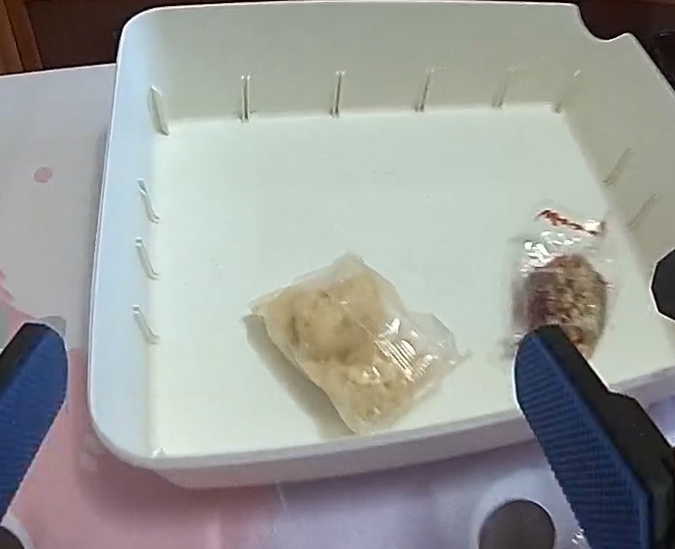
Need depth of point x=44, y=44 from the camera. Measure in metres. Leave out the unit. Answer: 1.077
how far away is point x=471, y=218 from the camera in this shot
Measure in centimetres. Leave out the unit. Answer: 36.0
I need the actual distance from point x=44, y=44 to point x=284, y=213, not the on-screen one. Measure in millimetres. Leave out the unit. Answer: 1025
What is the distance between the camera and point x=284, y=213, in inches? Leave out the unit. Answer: 13.6
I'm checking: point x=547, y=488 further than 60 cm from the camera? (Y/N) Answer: N
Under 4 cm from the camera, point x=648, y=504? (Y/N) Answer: N
